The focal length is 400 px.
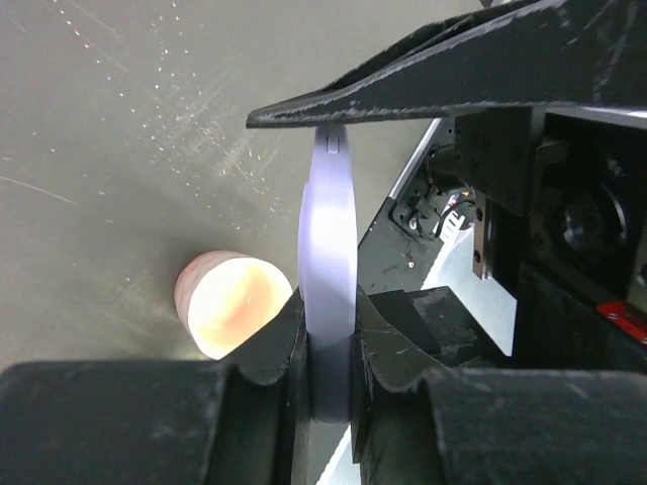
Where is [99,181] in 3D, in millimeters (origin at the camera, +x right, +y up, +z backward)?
(-197, 53, -337)

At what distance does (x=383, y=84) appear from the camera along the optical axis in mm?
105

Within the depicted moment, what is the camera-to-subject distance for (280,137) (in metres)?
0.42

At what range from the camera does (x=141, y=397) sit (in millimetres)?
32

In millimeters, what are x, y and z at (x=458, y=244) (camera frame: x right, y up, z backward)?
(185, -1, -563)

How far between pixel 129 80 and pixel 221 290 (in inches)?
8.16

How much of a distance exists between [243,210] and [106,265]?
133mm

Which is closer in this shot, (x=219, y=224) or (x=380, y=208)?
(x=219, y=224)

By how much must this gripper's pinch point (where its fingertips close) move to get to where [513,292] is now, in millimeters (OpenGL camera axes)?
(75, -1, -12)

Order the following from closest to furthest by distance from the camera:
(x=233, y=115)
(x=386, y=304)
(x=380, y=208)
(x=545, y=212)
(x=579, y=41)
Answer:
(x=579, y=41) → (x=545, y=212) → (x=386, y=304) → (x=233, y=115) → (x=380, y=208)

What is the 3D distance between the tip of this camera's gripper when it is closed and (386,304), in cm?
3.8

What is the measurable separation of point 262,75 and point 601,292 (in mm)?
376

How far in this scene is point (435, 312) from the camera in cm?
17.0

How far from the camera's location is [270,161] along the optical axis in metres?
0.41

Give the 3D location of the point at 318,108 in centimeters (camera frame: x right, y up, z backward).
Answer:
(-0.3, 4.0, -11.8)

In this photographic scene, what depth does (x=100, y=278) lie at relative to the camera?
0.34 metres

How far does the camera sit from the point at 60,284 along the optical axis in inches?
12.91

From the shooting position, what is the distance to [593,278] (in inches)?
4.65

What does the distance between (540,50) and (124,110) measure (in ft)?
1.16

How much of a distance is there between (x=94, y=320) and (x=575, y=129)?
37.3cm

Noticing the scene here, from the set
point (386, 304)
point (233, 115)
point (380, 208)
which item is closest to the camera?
point (386, 304)

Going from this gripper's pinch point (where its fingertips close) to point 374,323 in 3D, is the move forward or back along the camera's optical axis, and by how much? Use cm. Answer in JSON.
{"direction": "back", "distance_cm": 4.7}

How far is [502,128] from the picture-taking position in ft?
0.42

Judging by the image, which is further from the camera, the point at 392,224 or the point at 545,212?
the point at 392,224

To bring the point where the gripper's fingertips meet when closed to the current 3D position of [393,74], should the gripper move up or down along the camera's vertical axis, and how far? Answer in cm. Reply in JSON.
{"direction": "up", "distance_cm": 6.3}

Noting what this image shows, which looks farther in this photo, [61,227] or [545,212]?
[61,227]

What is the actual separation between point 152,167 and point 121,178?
1.08 inches
